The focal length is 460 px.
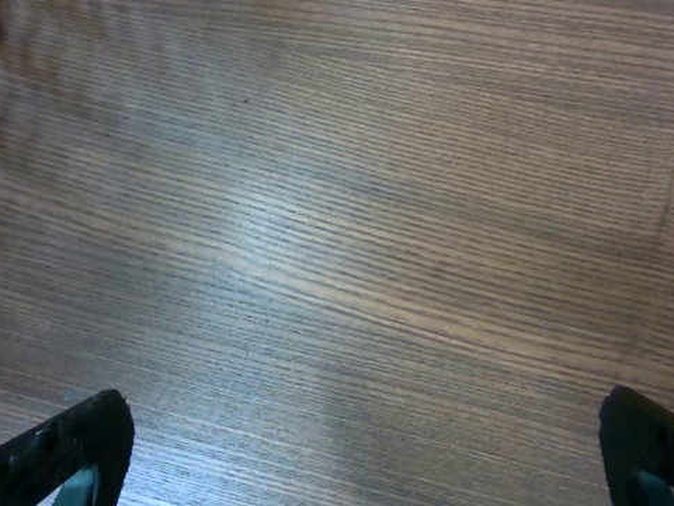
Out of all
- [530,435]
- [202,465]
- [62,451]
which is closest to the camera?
[62,451]

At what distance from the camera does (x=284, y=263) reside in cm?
18.5

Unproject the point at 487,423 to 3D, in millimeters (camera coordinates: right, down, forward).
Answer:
(57, 65, 168)

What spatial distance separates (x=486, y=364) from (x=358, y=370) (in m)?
0.049

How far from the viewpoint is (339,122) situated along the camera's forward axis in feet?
0.606

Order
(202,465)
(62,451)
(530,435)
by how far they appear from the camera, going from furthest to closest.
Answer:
(202,465) > (530,435) > (62,451)

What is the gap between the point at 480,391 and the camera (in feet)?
0.555

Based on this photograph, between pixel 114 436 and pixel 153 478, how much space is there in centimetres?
11.6

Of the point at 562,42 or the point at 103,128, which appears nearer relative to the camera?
the point at 562,42

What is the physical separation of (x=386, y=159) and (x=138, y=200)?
0.346ft

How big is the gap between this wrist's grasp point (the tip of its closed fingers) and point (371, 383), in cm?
8.3

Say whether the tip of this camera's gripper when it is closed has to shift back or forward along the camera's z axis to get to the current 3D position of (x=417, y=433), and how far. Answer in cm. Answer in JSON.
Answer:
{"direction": "forward", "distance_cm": 7.7}

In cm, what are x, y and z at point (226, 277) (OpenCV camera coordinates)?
(-4.4, 1.0, 18.8)

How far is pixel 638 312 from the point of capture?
0.529ft

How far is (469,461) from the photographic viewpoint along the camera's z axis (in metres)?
0.168

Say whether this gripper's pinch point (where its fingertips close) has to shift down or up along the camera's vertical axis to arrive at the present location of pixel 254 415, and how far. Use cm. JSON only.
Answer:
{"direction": "down", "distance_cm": 3.0}

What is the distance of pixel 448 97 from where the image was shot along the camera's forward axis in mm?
178

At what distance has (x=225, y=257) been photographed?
0.620 ft

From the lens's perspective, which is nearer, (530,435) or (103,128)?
(530,435)

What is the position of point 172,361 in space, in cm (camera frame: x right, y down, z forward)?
(-6.7, 4.4, 19.0)

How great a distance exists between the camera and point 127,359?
0.194 meters

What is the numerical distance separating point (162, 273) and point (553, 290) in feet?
0.513

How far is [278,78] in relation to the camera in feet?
0.623

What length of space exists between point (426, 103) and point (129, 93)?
126 mm

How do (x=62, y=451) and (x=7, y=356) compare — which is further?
(x=7, y=356)

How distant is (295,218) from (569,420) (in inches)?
5.12

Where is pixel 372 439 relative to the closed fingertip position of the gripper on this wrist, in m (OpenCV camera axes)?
(0.008, 0.038, 0.080)
